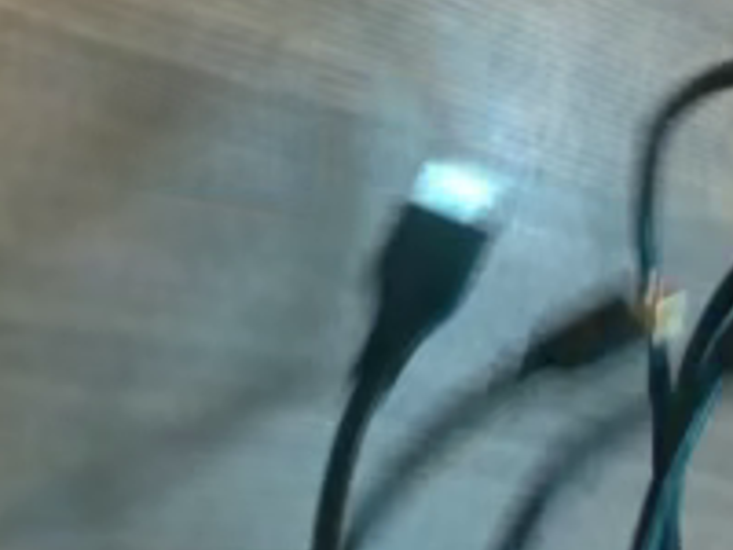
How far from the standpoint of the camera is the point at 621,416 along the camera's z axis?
1.257ft

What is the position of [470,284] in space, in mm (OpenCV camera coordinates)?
(28, 2, 332)

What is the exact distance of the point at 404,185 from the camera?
1.008 feet

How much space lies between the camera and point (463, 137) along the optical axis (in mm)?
312

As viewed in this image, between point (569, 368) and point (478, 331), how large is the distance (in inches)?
1.60

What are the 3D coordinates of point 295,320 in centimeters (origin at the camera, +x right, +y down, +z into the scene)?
(-1.8, 1.1, 30.4)

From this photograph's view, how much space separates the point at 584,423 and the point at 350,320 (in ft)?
0.327

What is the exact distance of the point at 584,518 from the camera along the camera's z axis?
39.1cm

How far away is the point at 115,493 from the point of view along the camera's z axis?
29.4 centimetres

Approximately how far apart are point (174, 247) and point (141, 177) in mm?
20

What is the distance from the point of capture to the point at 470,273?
330 millimetres

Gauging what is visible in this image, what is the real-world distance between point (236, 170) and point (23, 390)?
70 millimetres

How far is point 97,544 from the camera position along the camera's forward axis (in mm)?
297

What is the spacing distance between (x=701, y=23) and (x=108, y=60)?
179mm

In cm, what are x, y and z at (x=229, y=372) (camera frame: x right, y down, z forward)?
(-3.5, 2.4, 29.9)

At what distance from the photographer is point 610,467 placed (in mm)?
389

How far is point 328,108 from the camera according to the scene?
28.7 centimetres

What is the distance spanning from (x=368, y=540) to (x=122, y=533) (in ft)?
0.249
